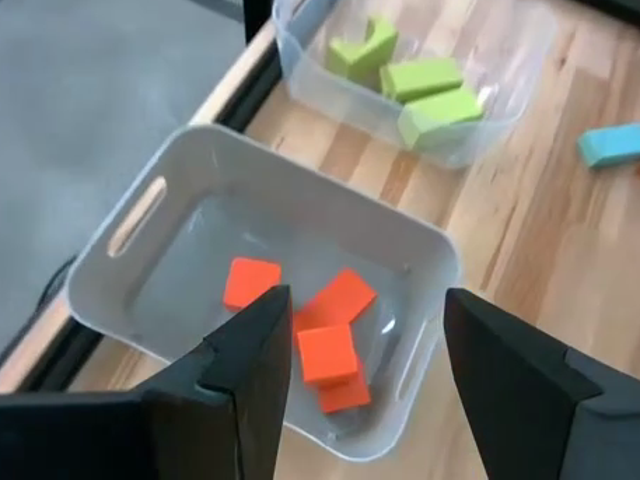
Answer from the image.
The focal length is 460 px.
(1) What is the up/down distance the TCP must travel in the tool frame to align with the small red-orange cube near (329,361)?
Solution: 0.100 m down
(2) which way to nudge the arm for the blue block, left or right
Solution: right
(3) How far left or right of the fingertips is the small red-orange cube near (329,361)?
Solution: 0.017 m to the left
(4) How far does the TCP still need to travel forward to reach the level of the blue block?
Solution: approx. 0.300 m
(5) How much farther forward along the approach axis is the small red-orange cube near (329,361) than the fingertips?
Solution: approx. 0.118 m
